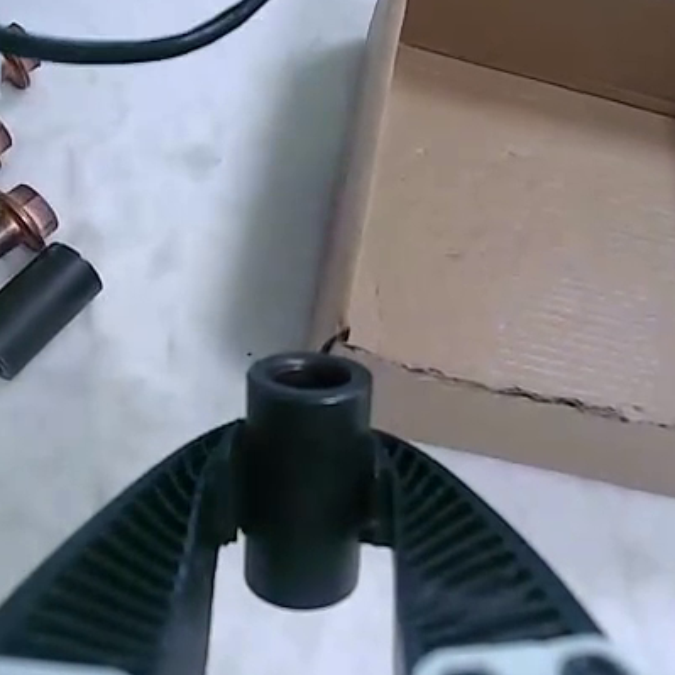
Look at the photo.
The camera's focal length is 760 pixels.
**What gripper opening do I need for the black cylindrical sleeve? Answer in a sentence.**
The real-world width of the black cylindrical sleeve is close to 2.2 centimetres.

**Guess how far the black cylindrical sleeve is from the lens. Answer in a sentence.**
Measured from the camera, the black cylindrical sleeve is 11.6 centimetres away.

